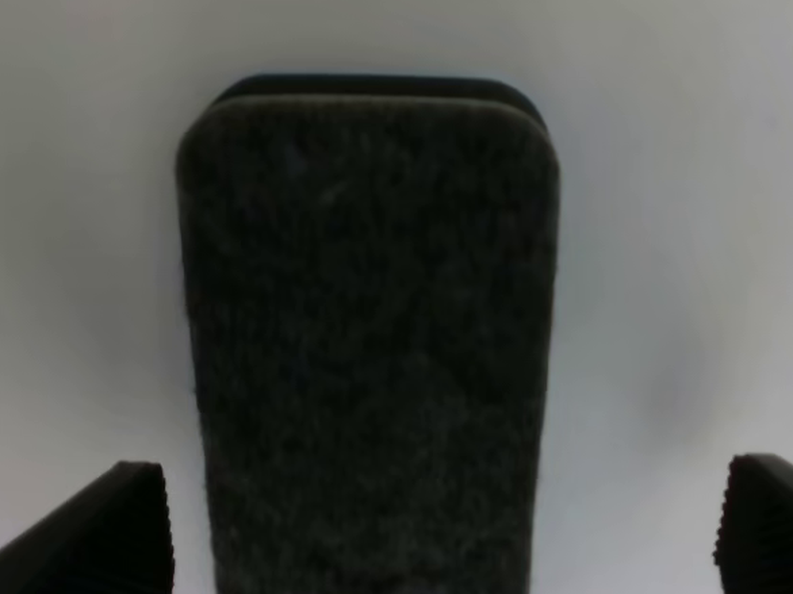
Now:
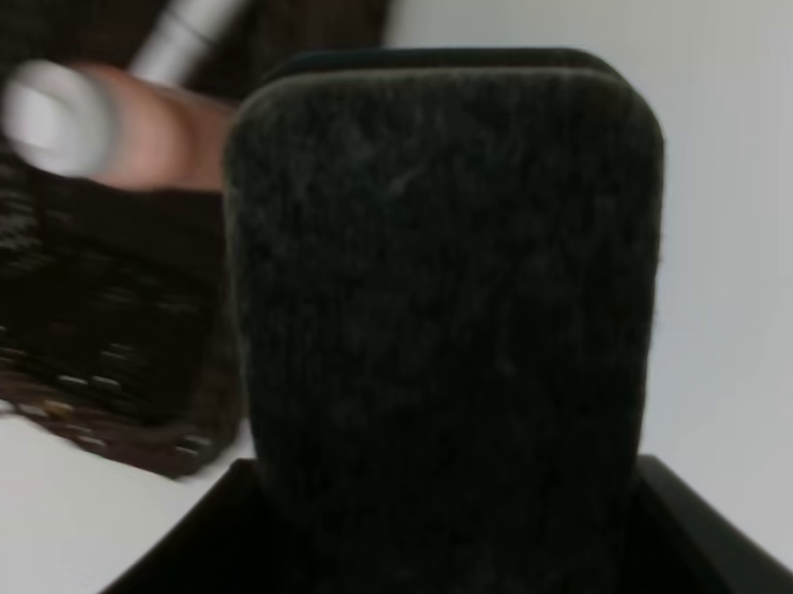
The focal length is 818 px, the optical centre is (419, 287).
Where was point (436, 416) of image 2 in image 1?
moved
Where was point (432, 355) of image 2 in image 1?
moved
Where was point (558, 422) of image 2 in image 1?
moved
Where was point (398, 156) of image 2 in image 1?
moved
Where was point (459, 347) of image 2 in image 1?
moved
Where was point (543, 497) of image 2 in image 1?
moved
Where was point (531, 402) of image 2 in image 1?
moved
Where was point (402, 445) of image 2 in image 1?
moved
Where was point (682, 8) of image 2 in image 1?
out of view
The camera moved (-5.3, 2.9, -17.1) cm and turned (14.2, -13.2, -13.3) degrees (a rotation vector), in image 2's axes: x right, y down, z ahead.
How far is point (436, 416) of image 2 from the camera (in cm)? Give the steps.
In image 1: it moved, so can't triangulate
Depth ≈ 10.1 cm
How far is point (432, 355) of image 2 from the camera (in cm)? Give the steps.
In image 1: it moved, so can't triangulate
Depth ≈ 9.8 cm
